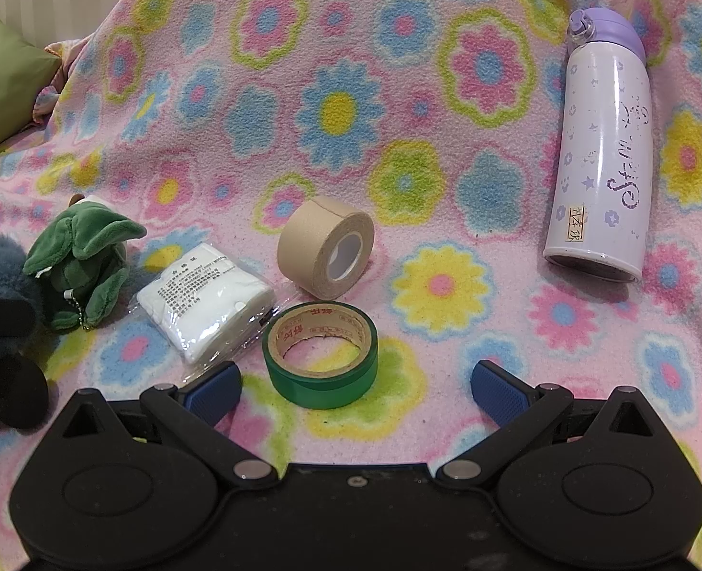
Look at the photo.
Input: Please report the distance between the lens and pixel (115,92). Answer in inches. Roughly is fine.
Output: about 11 inches
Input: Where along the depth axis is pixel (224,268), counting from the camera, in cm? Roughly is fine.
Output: about 16 centimetres
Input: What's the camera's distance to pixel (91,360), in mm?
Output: about 153 millimetres
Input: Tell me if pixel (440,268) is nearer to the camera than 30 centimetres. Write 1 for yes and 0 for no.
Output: 1
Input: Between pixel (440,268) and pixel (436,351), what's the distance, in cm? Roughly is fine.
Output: about 6 centimetres
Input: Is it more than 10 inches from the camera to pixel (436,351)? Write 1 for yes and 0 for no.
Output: 0
